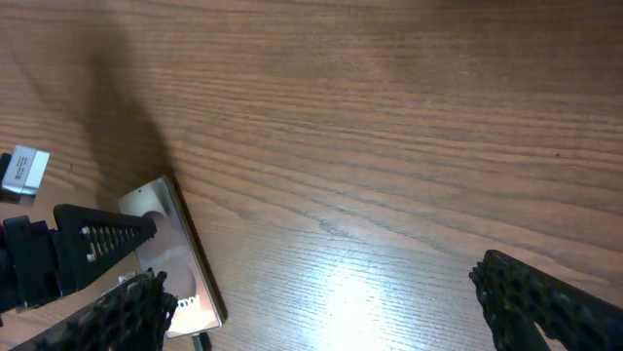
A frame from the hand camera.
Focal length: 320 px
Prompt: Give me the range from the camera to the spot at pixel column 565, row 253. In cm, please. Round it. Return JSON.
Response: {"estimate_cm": 22}

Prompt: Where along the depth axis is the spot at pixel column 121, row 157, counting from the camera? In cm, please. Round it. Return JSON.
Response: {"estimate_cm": 35}

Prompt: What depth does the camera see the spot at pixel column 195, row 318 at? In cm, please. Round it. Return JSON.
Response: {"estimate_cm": 32}

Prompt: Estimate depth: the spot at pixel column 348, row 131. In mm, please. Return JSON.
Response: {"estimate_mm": 266}

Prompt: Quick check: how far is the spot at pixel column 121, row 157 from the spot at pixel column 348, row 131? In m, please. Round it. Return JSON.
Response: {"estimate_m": 0.25}

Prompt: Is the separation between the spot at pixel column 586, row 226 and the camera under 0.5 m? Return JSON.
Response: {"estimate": true}

